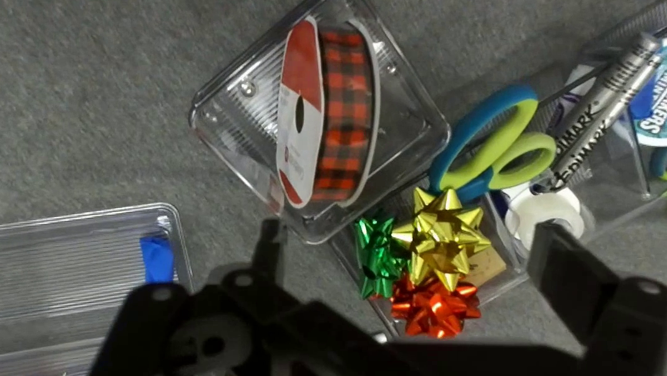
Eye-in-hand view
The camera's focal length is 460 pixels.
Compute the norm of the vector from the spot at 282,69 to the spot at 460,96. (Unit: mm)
Roughly 156 millimetres.
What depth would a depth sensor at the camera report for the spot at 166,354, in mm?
Roughly 90 millimetres from the viewpoint.
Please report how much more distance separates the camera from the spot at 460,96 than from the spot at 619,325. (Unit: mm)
About 245 millimetres further away.
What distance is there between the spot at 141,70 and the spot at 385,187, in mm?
173 millimetres or so.
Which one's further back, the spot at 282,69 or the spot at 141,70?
The spot at 141,70 is deeper.
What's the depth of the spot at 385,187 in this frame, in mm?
I'd say 245 millimetres.
